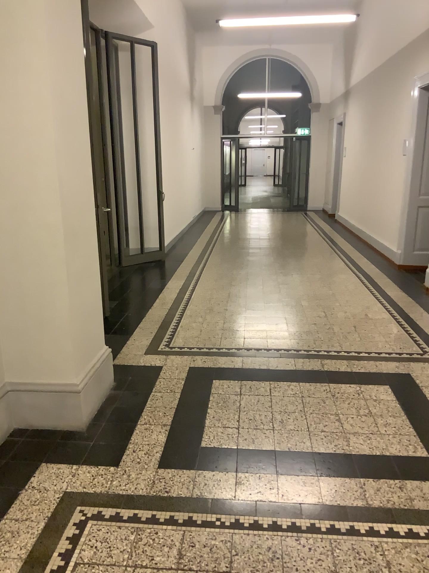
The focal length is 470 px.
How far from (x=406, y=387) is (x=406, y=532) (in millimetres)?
1371

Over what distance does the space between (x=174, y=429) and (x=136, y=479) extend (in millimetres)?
469

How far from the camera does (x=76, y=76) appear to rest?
2.66m

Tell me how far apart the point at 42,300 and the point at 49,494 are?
1.00 meters

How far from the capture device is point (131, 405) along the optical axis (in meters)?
3.02

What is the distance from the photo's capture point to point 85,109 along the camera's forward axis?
2.83 metres

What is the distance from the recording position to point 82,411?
109 inches

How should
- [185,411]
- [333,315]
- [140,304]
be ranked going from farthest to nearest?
[140,304], [333,315], [185,411]

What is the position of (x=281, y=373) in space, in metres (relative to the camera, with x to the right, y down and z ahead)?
(0.50, 0.68, 3.46)

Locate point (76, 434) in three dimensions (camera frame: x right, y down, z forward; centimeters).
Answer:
(-78, 88, 270)

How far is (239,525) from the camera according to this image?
201 centimetres

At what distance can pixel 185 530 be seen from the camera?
1.99 meters

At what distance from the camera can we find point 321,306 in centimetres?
488

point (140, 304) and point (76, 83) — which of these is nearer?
point (76, 83)

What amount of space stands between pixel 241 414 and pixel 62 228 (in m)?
1.52

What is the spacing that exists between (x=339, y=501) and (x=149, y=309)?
3038 mm

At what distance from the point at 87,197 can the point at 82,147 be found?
28 centimetres

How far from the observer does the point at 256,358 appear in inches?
147

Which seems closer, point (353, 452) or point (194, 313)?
point (353, 452)

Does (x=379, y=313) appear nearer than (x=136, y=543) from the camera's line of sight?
No

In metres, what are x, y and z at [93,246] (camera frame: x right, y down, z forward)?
(-0.74, -0.21, 2.94)

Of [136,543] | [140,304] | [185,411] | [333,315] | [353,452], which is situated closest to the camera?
[136,543]

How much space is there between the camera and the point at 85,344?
294 cm
